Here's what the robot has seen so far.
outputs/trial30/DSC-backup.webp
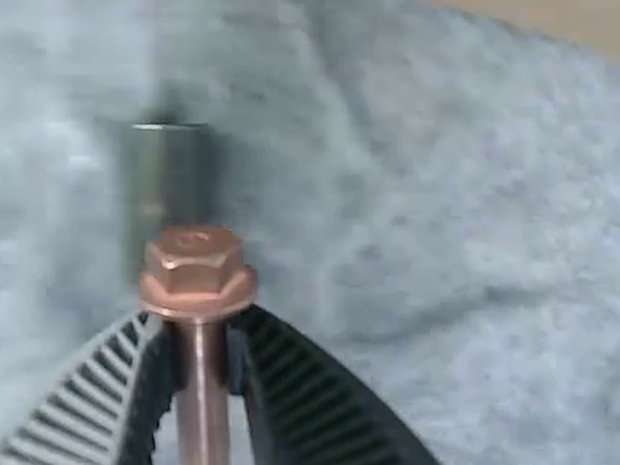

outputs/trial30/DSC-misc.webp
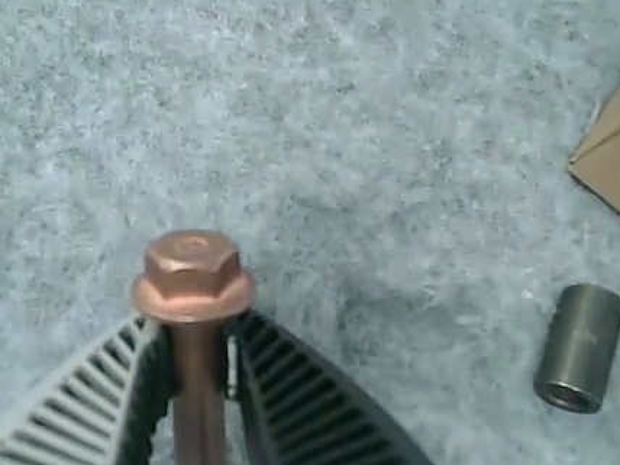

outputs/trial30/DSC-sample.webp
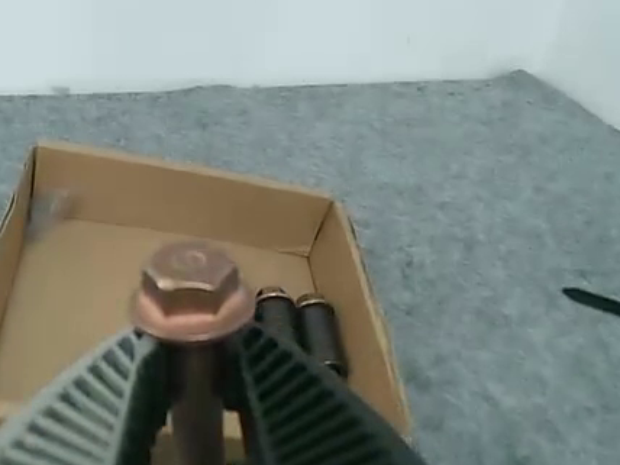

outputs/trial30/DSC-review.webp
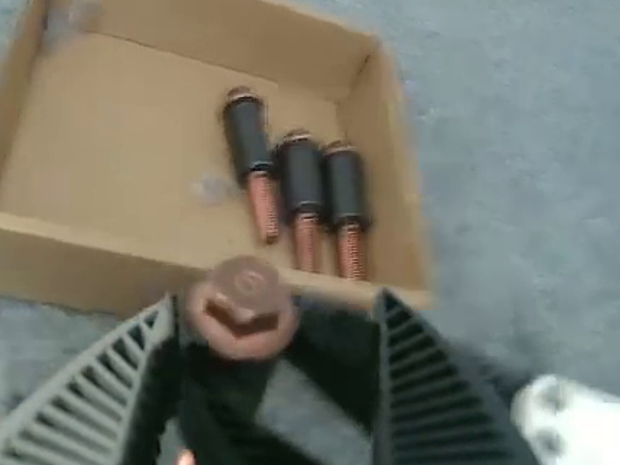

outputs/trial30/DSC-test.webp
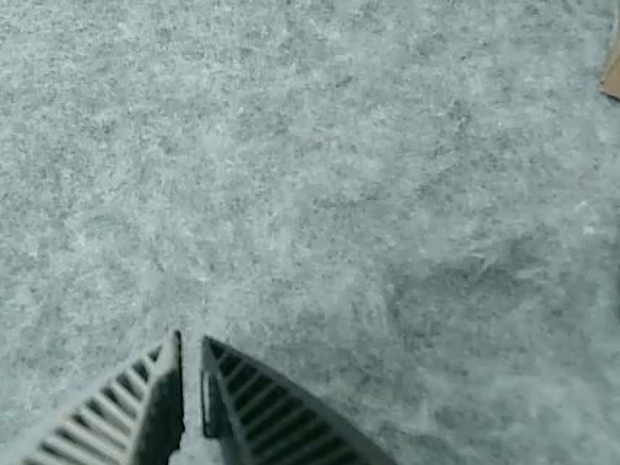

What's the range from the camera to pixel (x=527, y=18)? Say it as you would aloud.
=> twenty-three centimetres
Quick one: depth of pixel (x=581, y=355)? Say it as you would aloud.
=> eighteen centimetres
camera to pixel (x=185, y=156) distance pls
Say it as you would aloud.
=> twenty centimetres
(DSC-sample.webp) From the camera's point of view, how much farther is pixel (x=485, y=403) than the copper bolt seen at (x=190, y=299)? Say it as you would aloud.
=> twenty-three centimetres
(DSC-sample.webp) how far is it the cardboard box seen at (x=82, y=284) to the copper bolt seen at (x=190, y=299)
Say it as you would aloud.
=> twenty-two centimetres
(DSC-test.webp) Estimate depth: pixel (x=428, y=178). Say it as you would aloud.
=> twenty centimetres
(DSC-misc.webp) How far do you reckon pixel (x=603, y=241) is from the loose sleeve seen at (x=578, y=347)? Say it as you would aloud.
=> five centimetres
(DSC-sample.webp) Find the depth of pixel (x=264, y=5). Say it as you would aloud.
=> fifty centimetres
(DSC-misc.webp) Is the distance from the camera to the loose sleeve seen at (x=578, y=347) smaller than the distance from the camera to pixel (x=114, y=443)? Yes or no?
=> no
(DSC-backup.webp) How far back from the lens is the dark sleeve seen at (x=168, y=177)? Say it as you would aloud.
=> fourteen centimetres
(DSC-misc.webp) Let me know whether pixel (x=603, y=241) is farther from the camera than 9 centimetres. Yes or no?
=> yes
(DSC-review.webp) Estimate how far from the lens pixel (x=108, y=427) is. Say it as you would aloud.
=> nine centimetres
